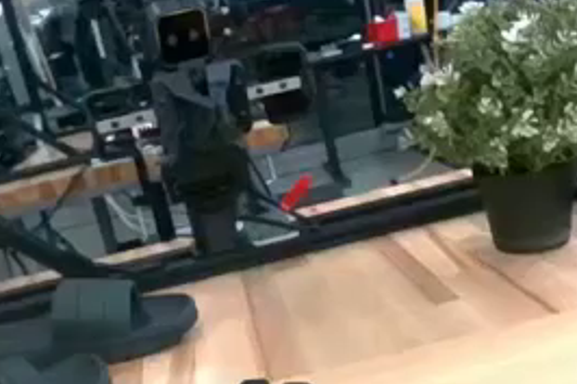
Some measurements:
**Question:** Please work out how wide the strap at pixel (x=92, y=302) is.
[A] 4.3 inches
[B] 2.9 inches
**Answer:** [B]

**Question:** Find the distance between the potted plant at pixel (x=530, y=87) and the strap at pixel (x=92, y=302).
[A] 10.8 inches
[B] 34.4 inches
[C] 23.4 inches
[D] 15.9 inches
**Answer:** [D]

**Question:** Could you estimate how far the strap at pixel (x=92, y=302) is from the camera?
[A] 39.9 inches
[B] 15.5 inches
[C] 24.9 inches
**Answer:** [C]

